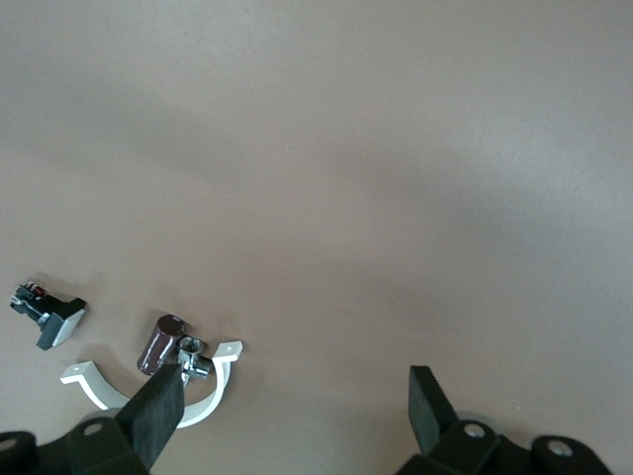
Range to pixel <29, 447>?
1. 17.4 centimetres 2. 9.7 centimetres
2
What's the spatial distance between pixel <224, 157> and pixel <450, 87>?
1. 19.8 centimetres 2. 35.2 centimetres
1
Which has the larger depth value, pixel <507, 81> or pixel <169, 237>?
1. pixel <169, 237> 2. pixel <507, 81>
1
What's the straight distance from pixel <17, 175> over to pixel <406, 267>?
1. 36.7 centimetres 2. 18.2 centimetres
1
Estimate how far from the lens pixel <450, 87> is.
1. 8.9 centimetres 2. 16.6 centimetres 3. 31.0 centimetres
3
